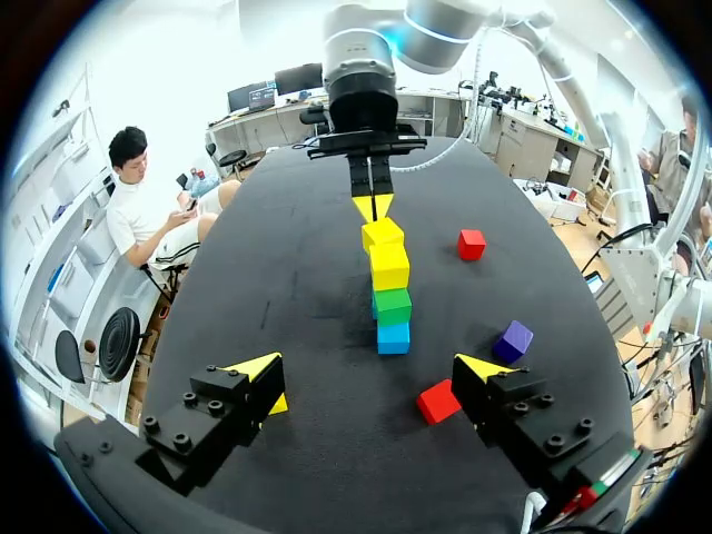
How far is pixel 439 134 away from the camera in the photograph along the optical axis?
247.6cm

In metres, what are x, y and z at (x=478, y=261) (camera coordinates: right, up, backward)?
(0.160, 0.015, -0.307)

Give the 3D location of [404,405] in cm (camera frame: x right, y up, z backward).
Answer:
(3.6, -12.6, -19.5)

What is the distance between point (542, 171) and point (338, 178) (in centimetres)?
202.2

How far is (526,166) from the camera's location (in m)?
1.487

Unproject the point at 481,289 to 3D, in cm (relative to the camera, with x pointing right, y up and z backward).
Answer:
(14.7, -2.2, -27.6)

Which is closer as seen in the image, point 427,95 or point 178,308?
point 178,308

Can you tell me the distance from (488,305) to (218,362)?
0.336 m

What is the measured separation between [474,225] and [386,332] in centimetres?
25.7

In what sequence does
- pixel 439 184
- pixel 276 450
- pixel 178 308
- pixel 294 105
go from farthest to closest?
pixel 294 105, pixel 439 184, pixel 178 308, pixel 276 450

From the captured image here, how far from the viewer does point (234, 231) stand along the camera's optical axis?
38.4 cm

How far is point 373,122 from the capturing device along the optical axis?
212 millimetres

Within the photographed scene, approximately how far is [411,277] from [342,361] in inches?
5.32

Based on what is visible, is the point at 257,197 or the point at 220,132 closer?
the point at 257,197

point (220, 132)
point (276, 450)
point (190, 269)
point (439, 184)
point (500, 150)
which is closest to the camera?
point (276, 450)

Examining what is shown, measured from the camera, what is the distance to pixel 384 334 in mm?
213

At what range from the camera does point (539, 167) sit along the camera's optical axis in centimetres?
147.0

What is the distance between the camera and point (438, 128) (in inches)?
94.90

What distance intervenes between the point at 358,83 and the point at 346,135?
0.071 m

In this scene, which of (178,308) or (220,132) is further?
(220,132)

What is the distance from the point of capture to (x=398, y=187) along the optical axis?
0.442m

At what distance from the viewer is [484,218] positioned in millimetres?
372

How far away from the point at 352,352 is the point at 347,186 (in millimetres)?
340
